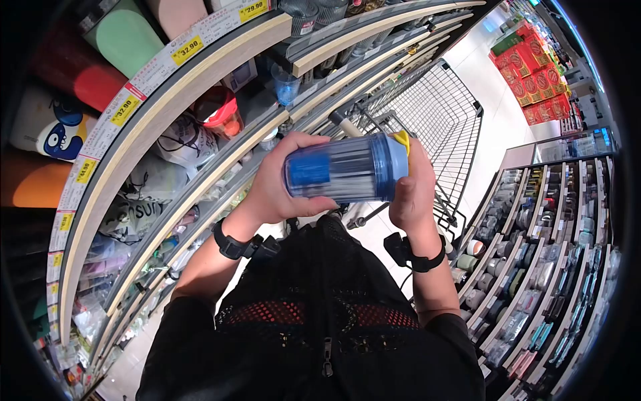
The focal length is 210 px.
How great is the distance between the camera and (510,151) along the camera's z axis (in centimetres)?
146.1

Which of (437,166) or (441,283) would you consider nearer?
(441,283)

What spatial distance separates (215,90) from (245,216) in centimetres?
24.7

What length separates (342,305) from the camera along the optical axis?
224 mm

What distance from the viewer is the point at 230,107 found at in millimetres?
330

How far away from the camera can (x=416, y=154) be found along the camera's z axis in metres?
0.23

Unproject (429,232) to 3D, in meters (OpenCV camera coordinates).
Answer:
(0.168, 0.047, 0.260)

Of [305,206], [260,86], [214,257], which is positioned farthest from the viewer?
[260,86]

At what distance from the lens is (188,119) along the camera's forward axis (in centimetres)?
30.9

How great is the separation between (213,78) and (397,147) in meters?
0.22

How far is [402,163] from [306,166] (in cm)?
10.8

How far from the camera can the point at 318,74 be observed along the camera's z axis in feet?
1.75

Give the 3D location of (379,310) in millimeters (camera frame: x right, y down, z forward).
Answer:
(84, 138, 221)

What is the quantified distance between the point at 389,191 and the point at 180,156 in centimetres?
36.4

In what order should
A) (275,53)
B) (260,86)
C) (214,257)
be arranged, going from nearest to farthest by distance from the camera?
(214,257) < (275,53) < (260,86)

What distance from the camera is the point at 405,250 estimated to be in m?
0.32

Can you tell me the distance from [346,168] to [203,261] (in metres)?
0.25

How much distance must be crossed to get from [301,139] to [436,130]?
110.1 cm

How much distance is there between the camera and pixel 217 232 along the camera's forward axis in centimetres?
28.3

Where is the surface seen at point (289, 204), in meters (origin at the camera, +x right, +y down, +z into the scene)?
(-0.026, 0.006, 0.237)

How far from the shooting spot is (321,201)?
0.23 metres

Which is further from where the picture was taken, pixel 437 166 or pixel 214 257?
pixel 437 166
